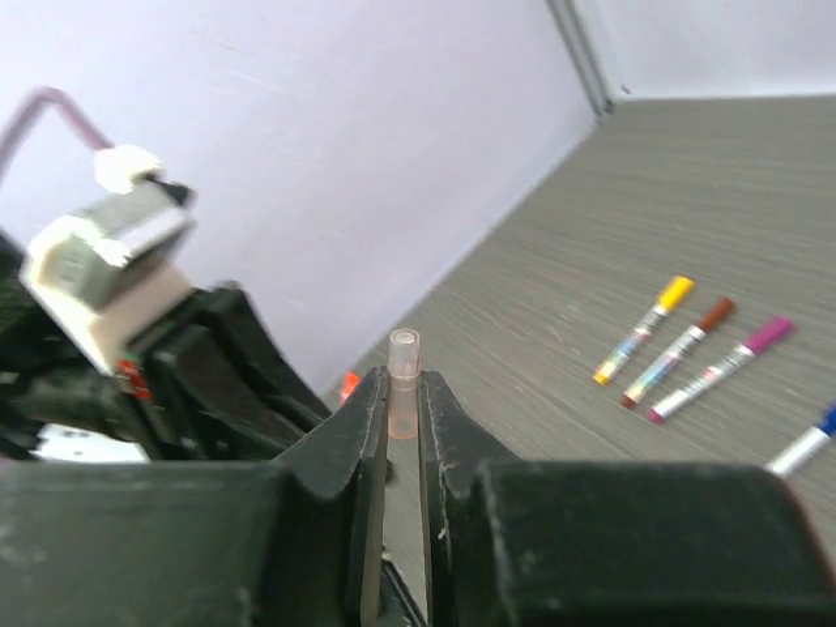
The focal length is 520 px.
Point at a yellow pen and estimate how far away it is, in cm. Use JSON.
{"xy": [681, 286], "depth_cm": 50.8}
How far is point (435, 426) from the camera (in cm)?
9.9
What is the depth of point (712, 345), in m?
0.460
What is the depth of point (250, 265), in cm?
72.6
